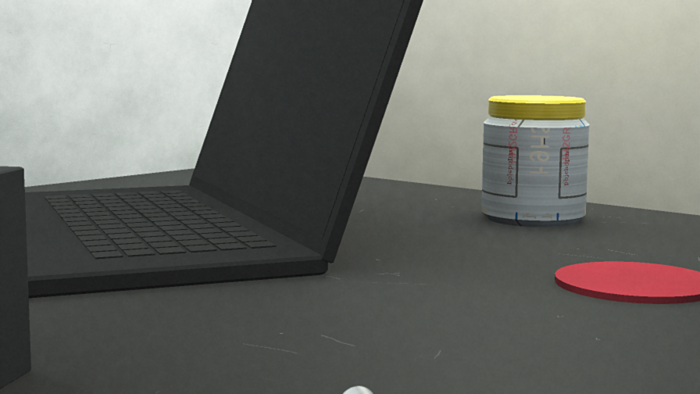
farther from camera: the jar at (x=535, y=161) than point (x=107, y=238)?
Yes.
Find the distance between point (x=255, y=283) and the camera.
0.615 metres.
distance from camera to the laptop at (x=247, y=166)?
0.812 metres.
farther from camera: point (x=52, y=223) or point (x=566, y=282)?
Point (x=52, y=223).
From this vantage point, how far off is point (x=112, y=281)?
0.589 metres.
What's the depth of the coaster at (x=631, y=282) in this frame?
0.608 metres.
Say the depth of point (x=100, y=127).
1.067 metres.
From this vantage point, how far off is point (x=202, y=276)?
0.609 metres.
